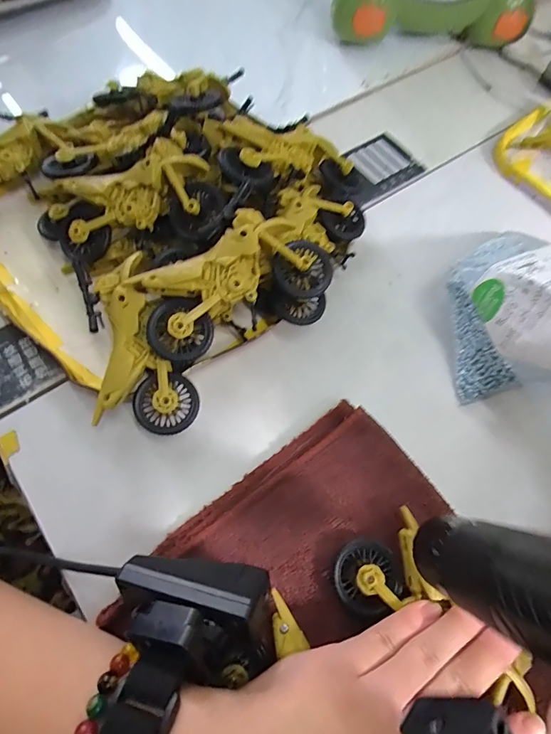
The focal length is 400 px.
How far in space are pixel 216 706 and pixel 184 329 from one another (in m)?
0.175

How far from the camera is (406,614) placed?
0.202 metres

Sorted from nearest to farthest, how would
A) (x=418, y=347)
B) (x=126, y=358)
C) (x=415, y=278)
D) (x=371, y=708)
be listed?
(x=371, y=708), (x=126, y=358), (x=418, y=347), (x=415, y=278)

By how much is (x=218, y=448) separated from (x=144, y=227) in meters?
0.153

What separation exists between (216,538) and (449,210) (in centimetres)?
32.4

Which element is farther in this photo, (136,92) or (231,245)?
(136,92)

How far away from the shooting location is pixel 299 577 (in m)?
0.226

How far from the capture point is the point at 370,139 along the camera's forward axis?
372 millimetres

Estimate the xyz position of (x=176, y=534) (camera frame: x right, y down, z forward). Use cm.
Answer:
(-5.7, 9.7, 23.2)

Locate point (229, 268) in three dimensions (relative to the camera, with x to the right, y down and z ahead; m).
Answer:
(-0.028, -0.059, 0.239)

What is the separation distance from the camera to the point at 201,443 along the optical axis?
0.256 m

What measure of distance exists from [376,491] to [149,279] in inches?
7.29

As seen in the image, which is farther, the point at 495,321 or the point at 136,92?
the point at 136,92

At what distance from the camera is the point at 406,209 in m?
0.348

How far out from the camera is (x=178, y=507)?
9.51 inches

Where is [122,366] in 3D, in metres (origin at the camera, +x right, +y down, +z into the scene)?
(-0.088, 0.000, 0.230)

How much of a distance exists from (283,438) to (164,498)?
0.082 meters

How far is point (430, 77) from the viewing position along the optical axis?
42.1 centimetres

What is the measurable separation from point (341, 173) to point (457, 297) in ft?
0.421

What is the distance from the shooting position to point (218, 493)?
0.806 ft

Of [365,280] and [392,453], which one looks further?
[365,280]

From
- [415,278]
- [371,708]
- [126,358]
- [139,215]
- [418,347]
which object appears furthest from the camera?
[415,278]

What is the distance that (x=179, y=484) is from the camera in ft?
0.808
